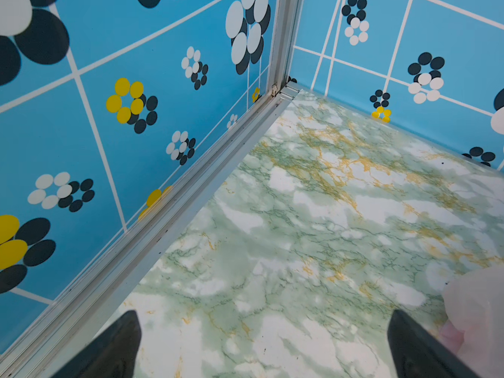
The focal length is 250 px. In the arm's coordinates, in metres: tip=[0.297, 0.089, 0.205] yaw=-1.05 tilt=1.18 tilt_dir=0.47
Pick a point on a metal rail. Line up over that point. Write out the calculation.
Metal rail: pixel (167, 219)
Going straight down, the gripper lands at: (236, 376)
Gap right in the picture ≈ -0.103 m
Gap up in the picture ≈ 0.165 m
Picture right, in the arm's axes = (cos(yaw), sin(yaw)) = (cos(-1.05), sin(-1.05)) = (0.498, -0.867)
Picture up, in the arm's axes = (-sin(yaw), cos(yaw)) = (0.867, 0.498)
Move = gap right × picture right + gap up × picture up = -0.103 × (0.498, -0.867) + 0.165 × (0.867, 0.498) = (0.092, 0.171) m
Goal = tip + move = (0.297, 0.089) + (0.092, 0.171) = (0.389, 0.260) m
Length of the move = √(0.092² + 0.171²) = 0.194 m
Lined up already (within 0.02 m)? 0.194 ≥ 0.02, so no
